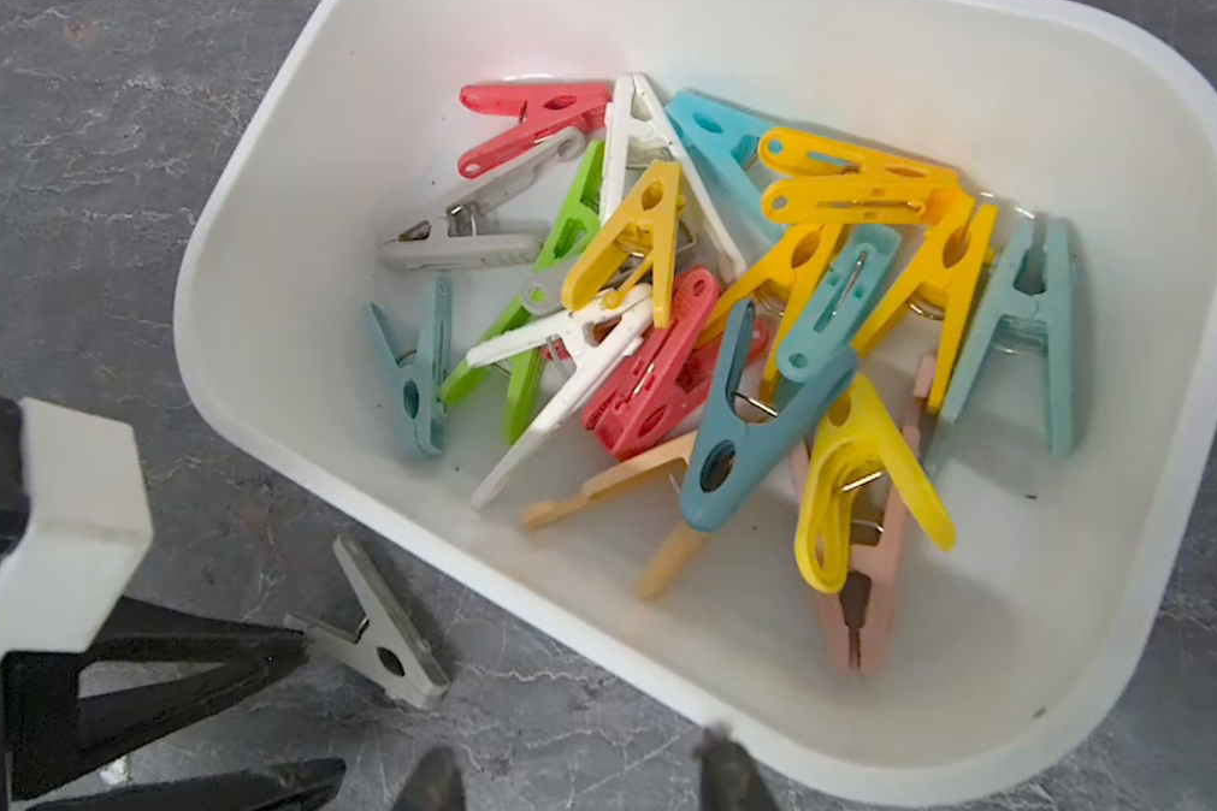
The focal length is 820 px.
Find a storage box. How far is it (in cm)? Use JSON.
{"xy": [993, 80], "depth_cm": 20.0}
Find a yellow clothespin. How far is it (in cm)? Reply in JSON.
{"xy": [856, 440], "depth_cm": 20.3}
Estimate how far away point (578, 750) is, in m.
0.226
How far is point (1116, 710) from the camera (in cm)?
19.1
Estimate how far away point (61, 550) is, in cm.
12.9
